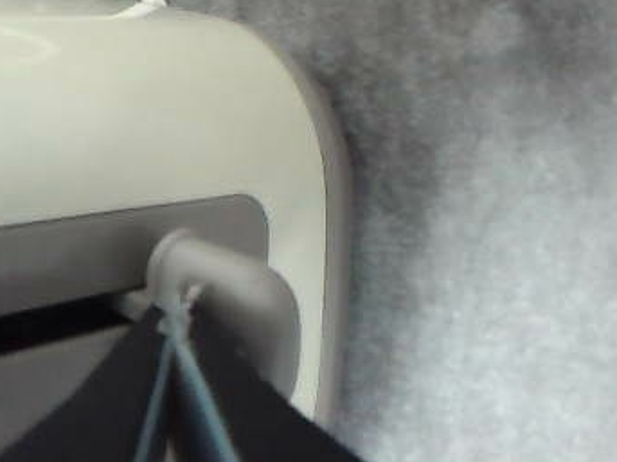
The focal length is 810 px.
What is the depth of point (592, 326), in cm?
15.8
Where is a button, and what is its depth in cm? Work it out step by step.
Pixel: (222, 283)
Endpoints: (154, 246), (299, 347)
Size in pixels = √((299 - 154)² + (347 - 246)²) = 177 px
True size ≈ 3.2 cm
Depth = focal length · true size / size in pixels = 810 · 3.2 / 177 = 14.6 cm
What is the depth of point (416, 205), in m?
0.185
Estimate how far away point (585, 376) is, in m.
0.160
